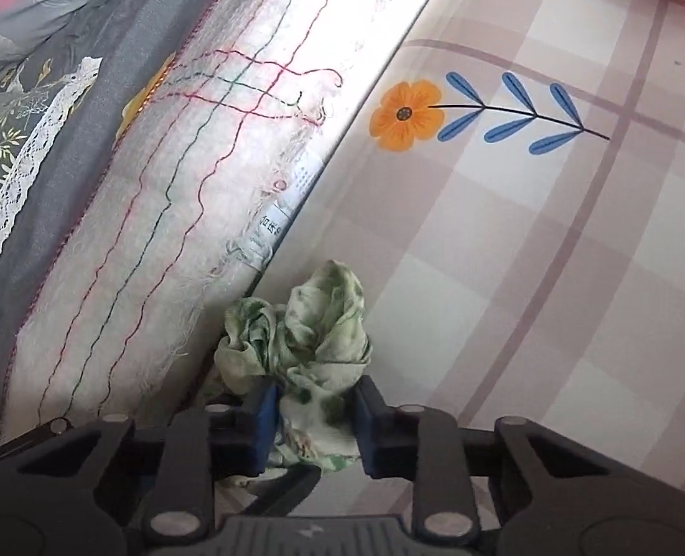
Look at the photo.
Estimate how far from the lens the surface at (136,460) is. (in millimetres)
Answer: roughly 78 millimetres
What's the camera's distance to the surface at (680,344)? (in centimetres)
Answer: roughly 11.8 centimetres
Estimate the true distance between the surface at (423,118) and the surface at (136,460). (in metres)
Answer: roughly 0.164 metres
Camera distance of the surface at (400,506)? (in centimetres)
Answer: roughly 14.9 centimetres
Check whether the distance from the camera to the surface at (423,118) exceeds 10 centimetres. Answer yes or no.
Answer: yes
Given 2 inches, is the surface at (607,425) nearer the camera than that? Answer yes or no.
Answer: no
